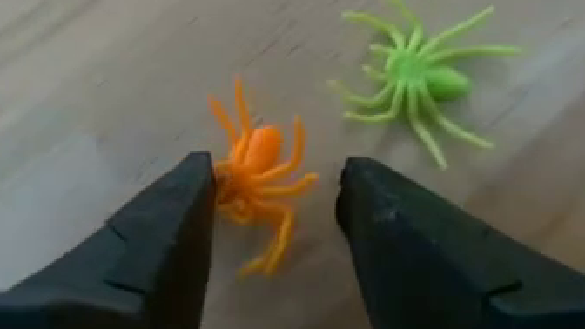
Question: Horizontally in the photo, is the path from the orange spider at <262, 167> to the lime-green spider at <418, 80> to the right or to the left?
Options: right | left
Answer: right

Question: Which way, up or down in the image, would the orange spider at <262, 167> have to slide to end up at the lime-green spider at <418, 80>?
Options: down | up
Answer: up

